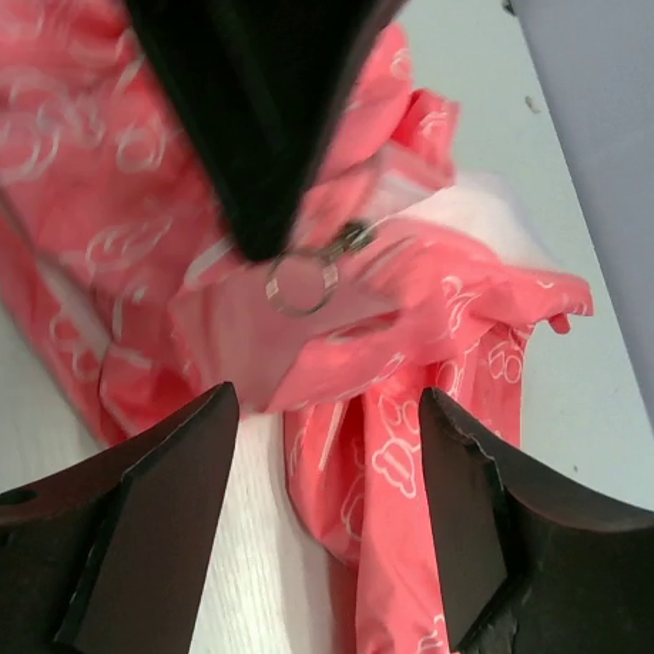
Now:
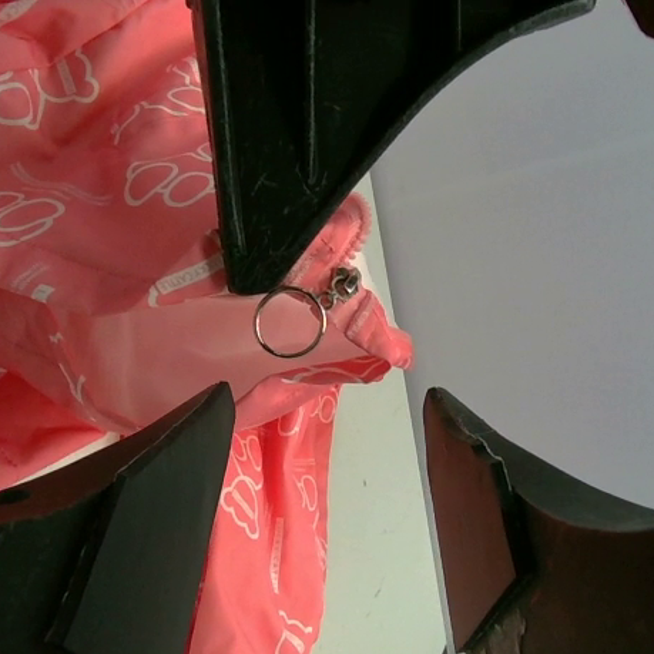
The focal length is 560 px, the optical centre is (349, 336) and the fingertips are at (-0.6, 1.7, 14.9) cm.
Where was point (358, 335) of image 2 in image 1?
[375, 281]
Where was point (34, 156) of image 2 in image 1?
[159, 187]
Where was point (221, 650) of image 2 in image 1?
[383, 598]
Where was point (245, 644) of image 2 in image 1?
[406, 593]
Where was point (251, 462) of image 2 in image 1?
[406, 426]
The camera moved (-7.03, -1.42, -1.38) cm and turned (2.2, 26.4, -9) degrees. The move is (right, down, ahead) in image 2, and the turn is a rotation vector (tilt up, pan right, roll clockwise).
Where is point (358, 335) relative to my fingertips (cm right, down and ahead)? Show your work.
Match in image 1: (375, 281)
Lens distortion: small
Corrected for the turn = (375, 281) rotated by (-2.2, -26.4, 9) degrees = (112, 283)
Disparity in x = 112 - 358 = -246 px
Pixels from centre = 112 - 349 = -237 px
Depth = (focal length · move right - pixels from centre · move ahead) / disparity = (560 · (-7.03) - (-237) · (-1.38)) / (-246) = (-3936.8 - 327.06) / (-246) = -4263.86 / (-246) = 17.3 cm
Right of the camera = (x - centre x) · depth / focal length = (358 - 349) · 17.3 / 560 = 0.3 cm
Down from the camera = (y - centre y) · depth / focal length = (335 - 336) · 17.3 / 560 = 0.0 cm
From the fingertips = (right, down, depth) - fingertips = (0.3, 0.0, 17.3) - (-0.6, 1.7, 14.9) = (0.9, -1.7, 2.4) cm
Between the fingers? no
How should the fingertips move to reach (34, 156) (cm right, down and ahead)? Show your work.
Match in image 1: (159, 187)
Lens distortion: small
Corrected for the turn = (159, 187) rotated by (-2.2, -26.4, 9) degrees = (-169, 105)
Disparity in x = -169 - 34 = -203 px
Pixels from centre = -169 - 349 = -518 px
Depth = (focal length · move right - pixels from centre · move ahead) / disparity = (560 · (-7.03) - (-518) · (-1.38)) / (-203) = (-3936.8 - 714.84) / (-203) = -4651.64 / (-203) = 22.9 cm
Right of the camera ≈ -13.0 cm
Down from the camera ≈ -7.5 cm
From the fingertips = (right, down, depth) - fingertips = (-13.0, -7.5, 22.9) - (-0.6, 1.7, 14.9) = (-12.4, -9.2, 8.0) cm
Between the fingers? no
